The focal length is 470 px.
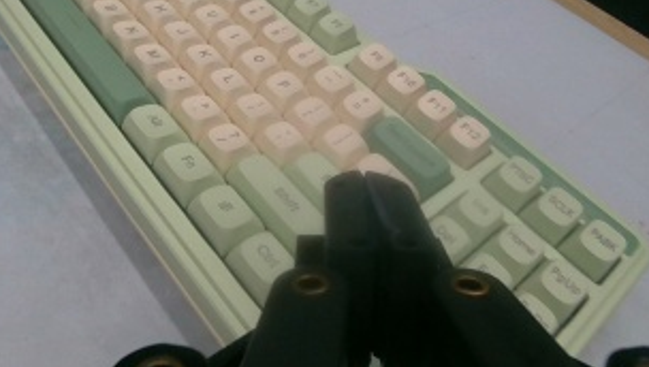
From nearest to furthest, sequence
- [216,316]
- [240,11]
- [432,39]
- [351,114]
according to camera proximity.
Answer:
[216,316] → [351,114] → [240,11] → [432,39]

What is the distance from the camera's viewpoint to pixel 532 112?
0.28 metres

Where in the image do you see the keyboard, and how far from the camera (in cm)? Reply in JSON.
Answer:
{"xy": [227, 92], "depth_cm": 19.1}

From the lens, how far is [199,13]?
0.22 m

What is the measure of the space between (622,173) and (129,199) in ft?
0.85

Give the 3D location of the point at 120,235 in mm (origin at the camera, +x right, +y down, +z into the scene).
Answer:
(-76, 20, 172)

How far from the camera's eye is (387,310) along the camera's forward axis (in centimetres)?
7.8

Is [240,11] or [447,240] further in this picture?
[240,11]

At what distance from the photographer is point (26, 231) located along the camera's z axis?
165 mm

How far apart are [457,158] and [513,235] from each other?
4.1cm

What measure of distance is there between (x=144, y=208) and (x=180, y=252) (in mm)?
22

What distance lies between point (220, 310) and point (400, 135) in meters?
0.10

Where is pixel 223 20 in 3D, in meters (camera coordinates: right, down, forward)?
(-0.047, -0.076, 0.220)

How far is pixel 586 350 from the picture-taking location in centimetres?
18.3

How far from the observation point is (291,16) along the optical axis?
23.5 cm

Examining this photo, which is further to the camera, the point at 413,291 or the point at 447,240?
the point at 447,240

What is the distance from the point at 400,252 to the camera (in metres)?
0.08

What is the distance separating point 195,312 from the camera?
0.522 feet
